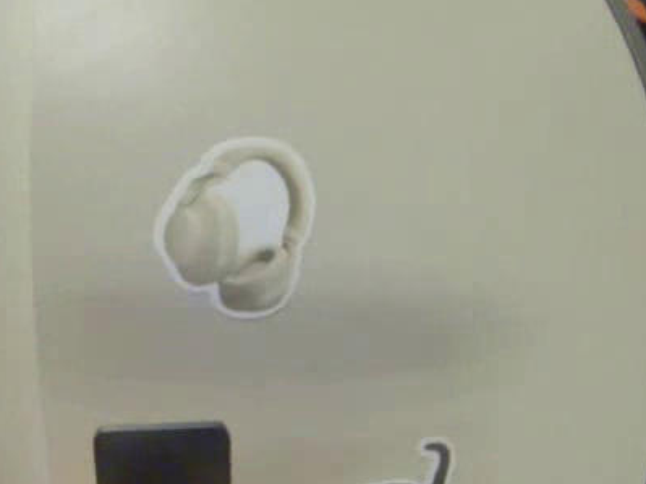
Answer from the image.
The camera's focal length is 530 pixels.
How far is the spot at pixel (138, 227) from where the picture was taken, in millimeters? 145
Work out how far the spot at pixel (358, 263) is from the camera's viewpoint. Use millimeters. 163
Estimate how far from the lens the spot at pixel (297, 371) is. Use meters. 0.153
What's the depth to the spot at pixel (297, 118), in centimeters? 16.3
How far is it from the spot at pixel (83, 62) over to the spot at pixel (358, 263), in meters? 0.113
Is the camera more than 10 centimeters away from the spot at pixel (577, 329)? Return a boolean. True
